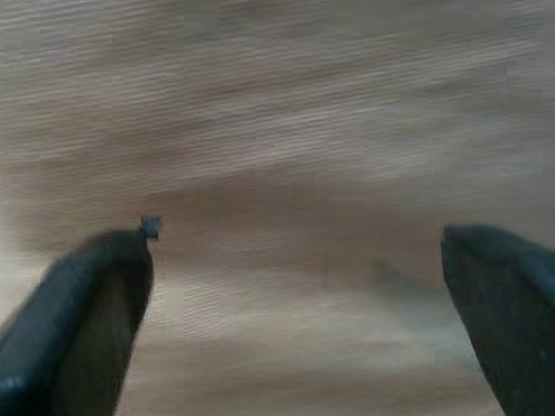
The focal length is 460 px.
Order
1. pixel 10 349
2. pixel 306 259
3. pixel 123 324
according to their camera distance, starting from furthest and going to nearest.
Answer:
pixel 306 259 → pixel 123 324 → pixel 10 349

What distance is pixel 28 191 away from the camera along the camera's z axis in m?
0.113

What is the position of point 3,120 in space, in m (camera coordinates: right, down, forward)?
(-0.064, -0.020, 0.102)

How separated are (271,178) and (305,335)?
0.213 ft

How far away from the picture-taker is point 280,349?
0.512ft

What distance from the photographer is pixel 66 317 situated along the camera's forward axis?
0.208 feet

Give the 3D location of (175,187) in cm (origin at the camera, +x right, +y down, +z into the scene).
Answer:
(-2.6, -0.5, 11.4)

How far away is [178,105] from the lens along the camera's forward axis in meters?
0.102

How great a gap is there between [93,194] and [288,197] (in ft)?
0.164

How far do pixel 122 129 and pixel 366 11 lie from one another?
0.200 ft

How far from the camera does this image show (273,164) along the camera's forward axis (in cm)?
11.3

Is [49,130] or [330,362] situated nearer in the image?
[49,130]

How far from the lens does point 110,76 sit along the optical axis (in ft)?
0.319

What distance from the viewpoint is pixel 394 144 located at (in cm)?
11.7

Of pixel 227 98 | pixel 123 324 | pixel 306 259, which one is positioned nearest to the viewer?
pixel 123 324

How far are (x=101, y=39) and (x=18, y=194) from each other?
1.90 inches

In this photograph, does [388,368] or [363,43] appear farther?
[388,368]

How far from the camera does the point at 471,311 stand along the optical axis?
91 millimetres

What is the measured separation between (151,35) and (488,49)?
0.262 feet

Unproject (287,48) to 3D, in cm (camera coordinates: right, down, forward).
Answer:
(0.2, -3.6, 10.1)

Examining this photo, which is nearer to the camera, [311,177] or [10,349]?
[10,349]

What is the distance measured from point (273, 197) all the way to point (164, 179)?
1.12 inches

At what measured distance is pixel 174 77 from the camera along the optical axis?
99 mm
